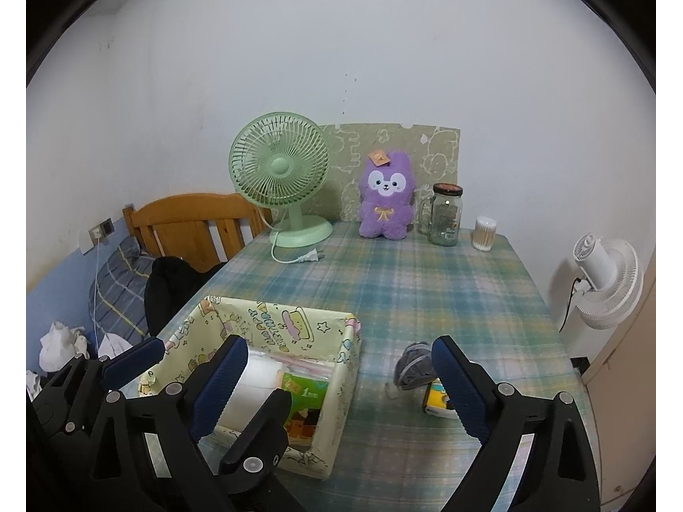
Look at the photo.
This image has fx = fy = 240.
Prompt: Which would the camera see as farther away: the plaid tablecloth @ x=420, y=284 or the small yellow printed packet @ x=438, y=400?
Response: plaid tablecloth

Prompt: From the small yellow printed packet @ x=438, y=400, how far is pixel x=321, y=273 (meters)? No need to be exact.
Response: 0.34

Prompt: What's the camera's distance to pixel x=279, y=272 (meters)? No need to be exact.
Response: 0.50

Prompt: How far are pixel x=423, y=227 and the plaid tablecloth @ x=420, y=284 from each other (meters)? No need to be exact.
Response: 0.24

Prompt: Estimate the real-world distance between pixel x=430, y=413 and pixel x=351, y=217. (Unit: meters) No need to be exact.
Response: 0.58

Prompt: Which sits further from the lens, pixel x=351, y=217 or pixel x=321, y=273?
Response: pixel x=351, y=217

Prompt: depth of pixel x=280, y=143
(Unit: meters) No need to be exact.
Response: 0.43

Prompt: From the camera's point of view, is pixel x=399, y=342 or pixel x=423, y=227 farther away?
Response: pixel x=423, y=227

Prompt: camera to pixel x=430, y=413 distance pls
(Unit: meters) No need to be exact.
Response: 0.23

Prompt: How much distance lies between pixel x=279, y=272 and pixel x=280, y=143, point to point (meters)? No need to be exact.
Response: 0.27

